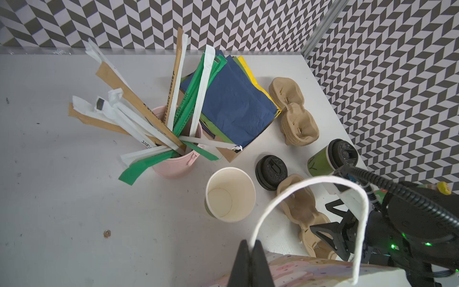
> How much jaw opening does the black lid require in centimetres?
Maybe 7.7 cm.
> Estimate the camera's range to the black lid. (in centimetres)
I'd estimate 42.1 cm.
